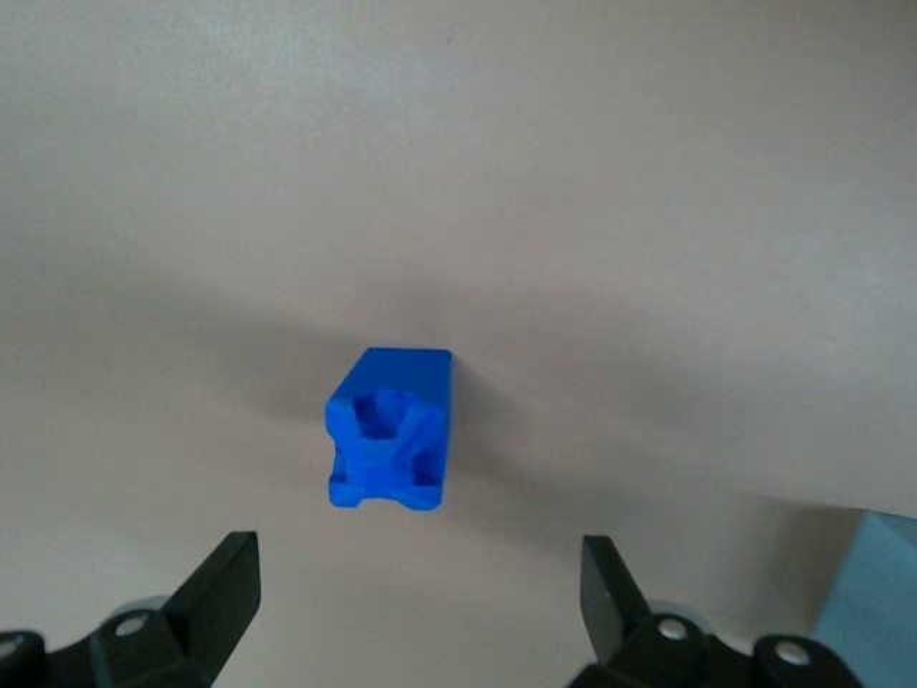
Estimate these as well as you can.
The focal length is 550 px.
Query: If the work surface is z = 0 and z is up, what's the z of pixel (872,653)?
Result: About 38 mm
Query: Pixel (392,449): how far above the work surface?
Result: About 88 mm
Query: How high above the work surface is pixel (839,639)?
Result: About 19 mm
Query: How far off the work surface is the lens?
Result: About 279 mm
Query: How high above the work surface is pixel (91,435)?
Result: About 0 mm
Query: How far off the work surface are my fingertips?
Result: About 141 mm
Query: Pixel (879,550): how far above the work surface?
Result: About 17 mm
